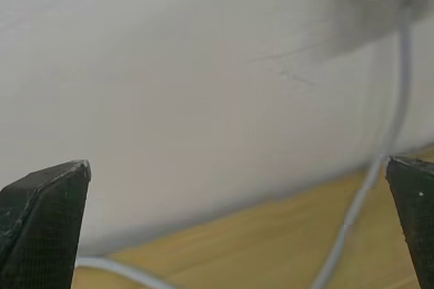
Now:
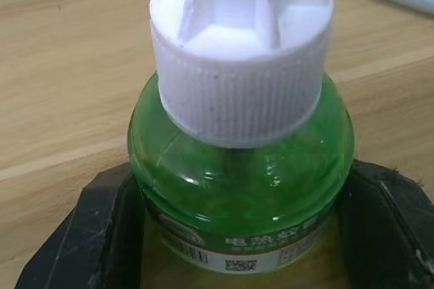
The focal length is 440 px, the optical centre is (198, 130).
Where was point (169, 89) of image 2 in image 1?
out of view
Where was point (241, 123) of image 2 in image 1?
out of view
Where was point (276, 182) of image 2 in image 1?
out of view
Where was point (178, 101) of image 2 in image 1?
out of view
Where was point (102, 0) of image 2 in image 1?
out of view
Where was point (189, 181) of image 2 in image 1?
out of view
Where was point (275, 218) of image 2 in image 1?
out of view
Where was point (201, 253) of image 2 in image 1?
out of view
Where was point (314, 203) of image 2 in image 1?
out of view
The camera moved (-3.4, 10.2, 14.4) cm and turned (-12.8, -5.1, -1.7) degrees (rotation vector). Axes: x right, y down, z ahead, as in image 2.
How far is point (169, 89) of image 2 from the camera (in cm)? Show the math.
Match in image 1: out of view, so can't triangulate
Depth ~ 6.6 cm
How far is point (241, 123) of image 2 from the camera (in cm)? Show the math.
Match in image 1: out of view, so can't triangulate
Depth ~ 6.3 cm
